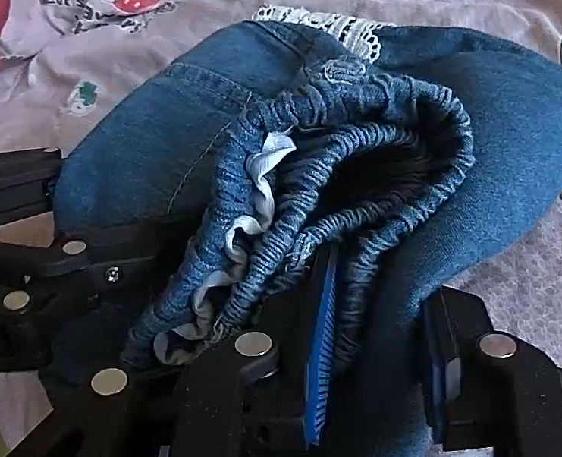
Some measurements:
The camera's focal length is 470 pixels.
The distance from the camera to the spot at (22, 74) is 52.2 cm.
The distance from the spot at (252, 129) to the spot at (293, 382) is 6.1 cm.
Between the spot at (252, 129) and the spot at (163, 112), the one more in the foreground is the spot at (252, 129).
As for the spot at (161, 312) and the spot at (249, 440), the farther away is the spot at (161, 312).
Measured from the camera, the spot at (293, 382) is 7.8 cm away.
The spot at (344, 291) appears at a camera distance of 11.0 cm.
